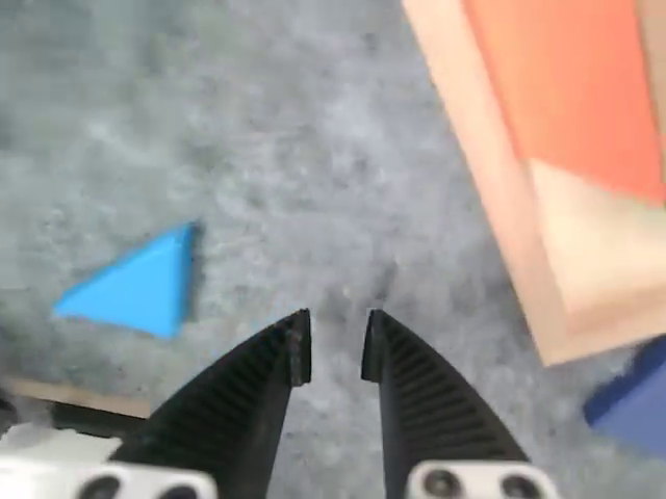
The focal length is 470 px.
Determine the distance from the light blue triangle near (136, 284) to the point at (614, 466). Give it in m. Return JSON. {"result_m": 0.172}
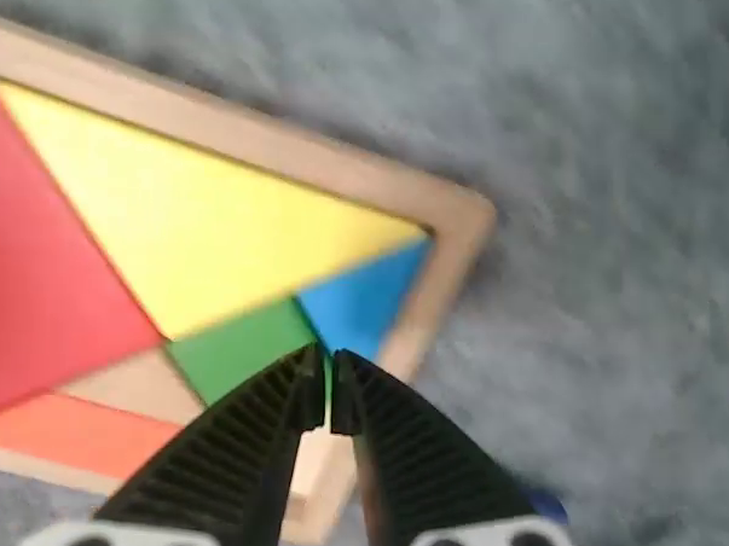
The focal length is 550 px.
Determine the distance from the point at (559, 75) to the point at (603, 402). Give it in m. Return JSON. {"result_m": 0.095}
